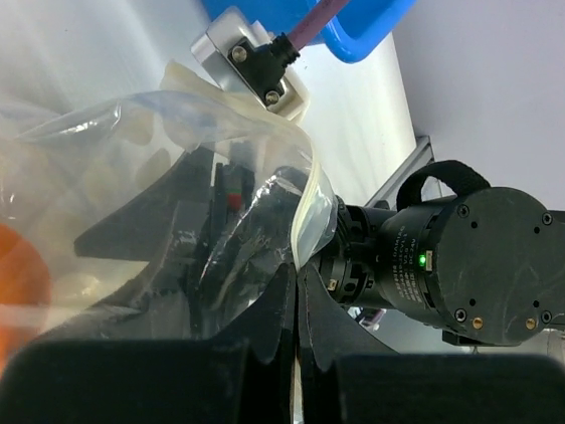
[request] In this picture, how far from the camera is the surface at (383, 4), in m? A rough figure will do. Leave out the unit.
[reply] 0.33
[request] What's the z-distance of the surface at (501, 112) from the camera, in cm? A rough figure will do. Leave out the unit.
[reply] 61
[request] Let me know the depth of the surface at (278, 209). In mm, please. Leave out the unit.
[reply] 150
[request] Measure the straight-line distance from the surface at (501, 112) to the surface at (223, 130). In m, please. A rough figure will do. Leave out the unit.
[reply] 0.60
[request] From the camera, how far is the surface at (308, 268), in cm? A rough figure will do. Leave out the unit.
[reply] 14
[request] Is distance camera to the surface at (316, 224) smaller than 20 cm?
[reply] Yes.
